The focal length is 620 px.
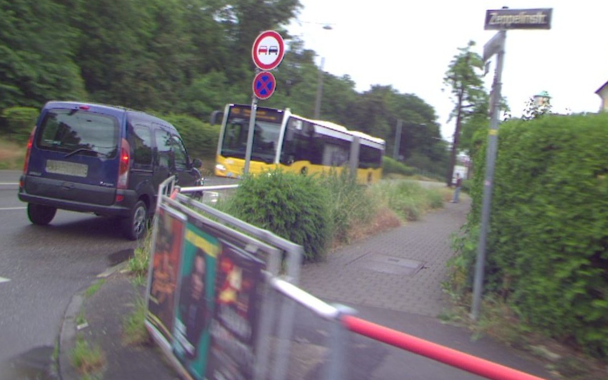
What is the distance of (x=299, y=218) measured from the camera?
8100mm

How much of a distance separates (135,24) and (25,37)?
40.3 feet

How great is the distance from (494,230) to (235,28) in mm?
53534

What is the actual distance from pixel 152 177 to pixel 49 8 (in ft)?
67.8

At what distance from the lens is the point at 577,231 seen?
4811mm

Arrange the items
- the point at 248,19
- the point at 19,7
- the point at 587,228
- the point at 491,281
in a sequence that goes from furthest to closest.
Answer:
the point at 248,19 > the point at 19,7 > the point at 491,281 > the point at 587,228

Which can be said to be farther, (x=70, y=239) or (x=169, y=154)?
(x=169, y=154)

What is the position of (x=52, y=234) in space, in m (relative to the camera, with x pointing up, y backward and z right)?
(-0.58, -8.80, -3.44)

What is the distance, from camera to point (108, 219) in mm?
8913

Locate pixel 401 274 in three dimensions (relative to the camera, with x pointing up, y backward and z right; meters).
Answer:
(-1.10, -8.30, 1.32)

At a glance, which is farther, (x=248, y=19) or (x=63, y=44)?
(x=248, y=19)

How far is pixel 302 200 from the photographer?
8.21 meters

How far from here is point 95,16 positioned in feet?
106

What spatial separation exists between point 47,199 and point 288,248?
10.8 feet

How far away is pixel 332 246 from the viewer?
920 cm

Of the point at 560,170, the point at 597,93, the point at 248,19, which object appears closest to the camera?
the point at 560,170

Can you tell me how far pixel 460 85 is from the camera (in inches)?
1336

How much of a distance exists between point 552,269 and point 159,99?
31347 mm

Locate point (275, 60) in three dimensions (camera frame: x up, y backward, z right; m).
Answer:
(1.90, -9.38, -0.43)

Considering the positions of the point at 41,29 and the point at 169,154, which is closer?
the point at 169,154

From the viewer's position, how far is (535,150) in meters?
5.72

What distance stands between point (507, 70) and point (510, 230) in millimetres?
1556

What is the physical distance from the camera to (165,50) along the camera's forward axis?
118 feet
